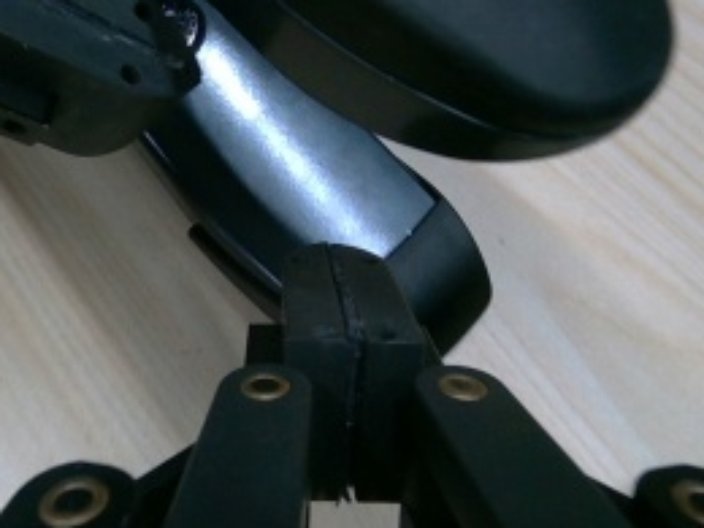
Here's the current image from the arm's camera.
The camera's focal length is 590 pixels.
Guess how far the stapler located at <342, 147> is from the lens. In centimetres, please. 14.3 cm.
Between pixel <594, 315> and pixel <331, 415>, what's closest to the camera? Pixel <331, 415>.
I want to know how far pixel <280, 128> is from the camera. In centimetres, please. 14.2 cm.
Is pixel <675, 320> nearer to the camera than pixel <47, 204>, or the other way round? Pixel <47, 204>.
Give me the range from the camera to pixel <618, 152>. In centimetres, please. 17.6 cm.
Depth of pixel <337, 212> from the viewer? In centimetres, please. 13.7 cm.
